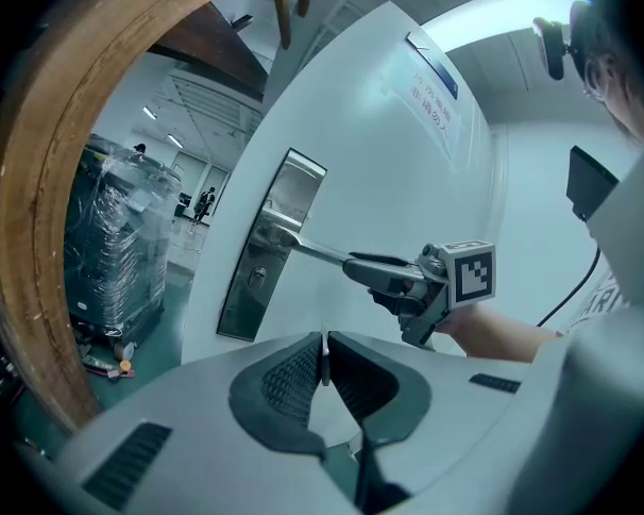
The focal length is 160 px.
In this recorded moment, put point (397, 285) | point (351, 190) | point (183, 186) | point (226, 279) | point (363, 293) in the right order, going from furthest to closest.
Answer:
point (183, 186)
point (363, 293)
point (351, 190)
point (226, 279)
point (397, 285)

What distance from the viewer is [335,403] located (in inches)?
16.32

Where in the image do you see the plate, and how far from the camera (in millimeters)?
(260, 249), 237 millimeters

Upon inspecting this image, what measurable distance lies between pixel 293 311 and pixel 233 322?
111mm

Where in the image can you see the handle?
(306, 247)

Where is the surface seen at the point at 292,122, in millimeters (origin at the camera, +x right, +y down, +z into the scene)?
(-48, -218, 211)

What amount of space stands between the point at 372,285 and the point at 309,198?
0.535ft

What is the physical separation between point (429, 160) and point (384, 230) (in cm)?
24.6

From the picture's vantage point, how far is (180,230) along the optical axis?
9.479ft

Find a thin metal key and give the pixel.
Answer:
(324, 354)

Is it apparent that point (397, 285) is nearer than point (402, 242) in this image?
Yes

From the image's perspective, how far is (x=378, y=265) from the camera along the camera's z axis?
20.8 cm

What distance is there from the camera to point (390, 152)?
28.5 cm

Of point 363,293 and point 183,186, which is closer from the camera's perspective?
point 363,293

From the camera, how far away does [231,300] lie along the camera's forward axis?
0.782 feet

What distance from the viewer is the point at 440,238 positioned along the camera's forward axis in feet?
1.328

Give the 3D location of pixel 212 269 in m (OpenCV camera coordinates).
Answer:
(-0.169, 0.019, 0.219)

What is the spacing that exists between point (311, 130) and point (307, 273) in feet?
0.814

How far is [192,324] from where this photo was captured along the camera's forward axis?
22.4 centimetres

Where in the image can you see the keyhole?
[258,278]

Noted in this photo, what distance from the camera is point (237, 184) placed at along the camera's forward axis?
0.678ft
